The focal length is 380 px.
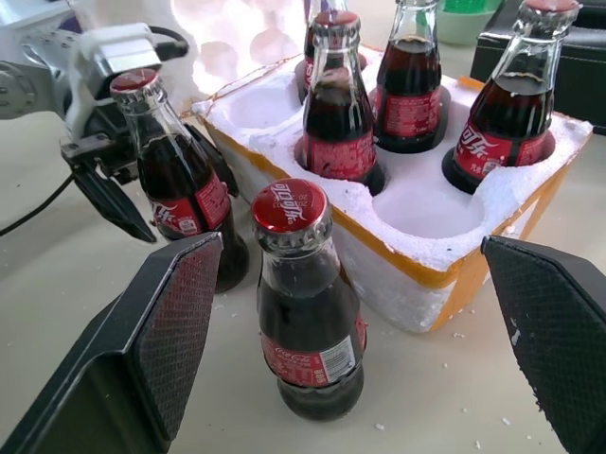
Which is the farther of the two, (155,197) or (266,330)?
(155,197)

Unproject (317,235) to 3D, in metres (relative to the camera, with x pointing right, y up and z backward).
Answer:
(0.007, -0.003, -0.133)

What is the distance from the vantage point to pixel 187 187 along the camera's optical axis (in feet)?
0.77

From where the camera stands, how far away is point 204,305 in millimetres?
88

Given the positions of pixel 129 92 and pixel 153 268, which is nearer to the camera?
pixel 153 268

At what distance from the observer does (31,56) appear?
0.944 feet

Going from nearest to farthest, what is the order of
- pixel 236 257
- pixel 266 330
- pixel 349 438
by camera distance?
pixel 266 330 → pixel 349 438 → pixel 236 257

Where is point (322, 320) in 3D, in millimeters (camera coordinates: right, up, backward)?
(10, -40, -159)

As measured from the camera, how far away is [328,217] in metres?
0.13

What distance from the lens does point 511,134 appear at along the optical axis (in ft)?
0.72

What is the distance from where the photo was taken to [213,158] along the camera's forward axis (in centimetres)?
29.8

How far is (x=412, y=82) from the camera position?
263mm

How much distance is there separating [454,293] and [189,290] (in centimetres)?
18.1

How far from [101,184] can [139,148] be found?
0.171 ft

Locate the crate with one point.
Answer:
(417, 236)

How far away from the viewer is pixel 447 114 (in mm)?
287

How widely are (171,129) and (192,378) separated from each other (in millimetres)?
179

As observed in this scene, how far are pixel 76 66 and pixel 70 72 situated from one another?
0.02 meters
